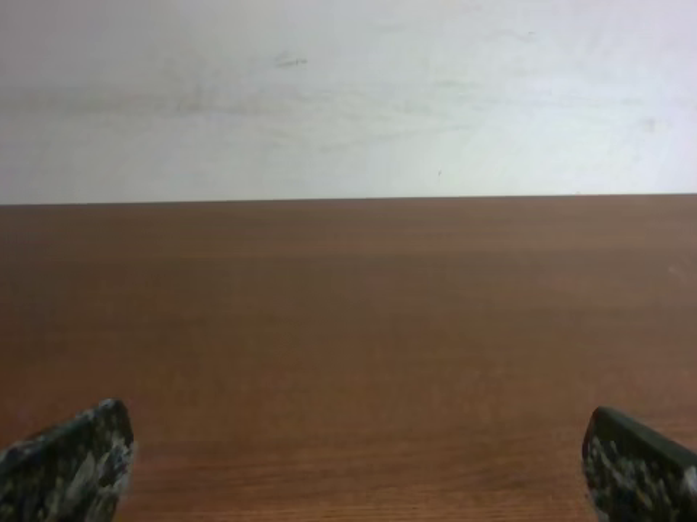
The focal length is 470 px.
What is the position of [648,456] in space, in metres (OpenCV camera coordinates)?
(0.049, 0.032, 0.075)

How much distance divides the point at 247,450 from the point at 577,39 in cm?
55.2

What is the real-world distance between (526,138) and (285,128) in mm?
301

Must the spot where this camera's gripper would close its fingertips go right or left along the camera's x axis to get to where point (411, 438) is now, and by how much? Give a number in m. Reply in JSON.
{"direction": "right", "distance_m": 0.037}

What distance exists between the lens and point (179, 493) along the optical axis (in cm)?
26.6

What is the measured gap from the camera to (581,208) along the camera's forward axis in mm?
592

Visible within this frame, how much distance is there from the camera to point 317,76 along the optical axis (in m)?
0.546

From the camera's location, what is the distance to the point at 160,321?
40.3 cm

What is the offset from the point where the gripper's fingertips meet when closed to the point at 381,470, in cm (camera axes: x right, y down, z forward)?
(1.6, 8.9, 18.0)

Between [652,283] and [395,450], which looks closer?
[395,450]

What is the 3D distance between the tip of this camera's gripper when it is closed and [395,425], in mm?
222

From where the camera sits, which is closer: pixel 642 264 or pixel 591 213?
pixel 642 264

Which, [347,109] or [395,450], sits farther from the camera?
[347,109]

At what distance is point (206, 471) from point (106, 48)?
0.473 metres

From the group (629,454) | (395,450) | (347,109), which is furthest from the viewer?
(347,109)

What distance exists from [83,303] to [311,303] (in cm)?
20.2

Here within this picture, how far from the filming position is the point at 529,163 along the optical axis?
0.603 m

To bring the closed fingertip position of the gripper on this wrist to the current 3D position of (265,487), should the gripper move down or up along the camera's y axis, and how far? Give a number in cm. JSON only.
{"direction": "down", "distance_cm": 9.5}

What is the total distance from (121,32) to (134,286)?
286 mm

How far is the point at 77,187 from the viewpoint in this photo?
1.975ft

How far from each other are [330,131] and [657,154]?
0.429 meters

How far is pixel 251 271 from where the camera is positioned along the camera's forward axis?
0.468m

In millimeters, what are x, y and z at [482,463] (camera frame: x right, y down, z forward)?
(81, 122, 279)

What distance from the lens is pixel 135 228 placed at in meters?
0.552

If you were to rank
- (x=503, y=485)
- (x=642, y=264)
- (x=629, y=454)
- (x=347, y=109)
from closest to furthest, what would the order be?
1. (x=629, y=454)
2. (x=503, y=485)
3. (x=642, y=264)
4. (x=347, y=109)

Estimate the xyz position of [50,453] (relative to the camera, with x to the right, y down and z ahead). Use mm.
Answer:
(-45, 29, 71)

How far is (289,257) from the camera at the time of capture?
0.492 meters
